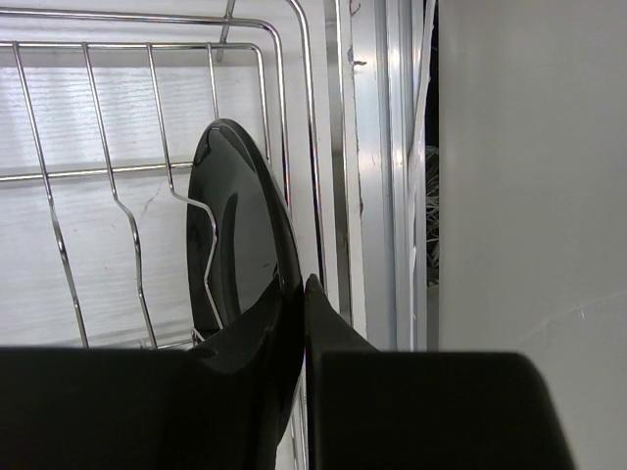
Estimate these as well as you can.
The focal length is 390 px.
how far the surface at column 538, row 74 from the surface at column 496, row 307
A) 6.6 in
B) 13.1 in
Answer:
A)
Please report the distance between the lens and the surface at column 405, row 340.
A) 18.6 in
B) 9.4 in
C) 26.2 in
D) 13.2 in
Answer:
D)
Is the surface at column 23, row 344 further back in the scene than the surface at column 413, row 277?
A) Yes
B) No
Answer:
B)
Straight-line distance, the surface at column 413, row 277 to the surface at column 466, row 255?
A) 1.9 in
B) 1.1 in
Answer:
A)
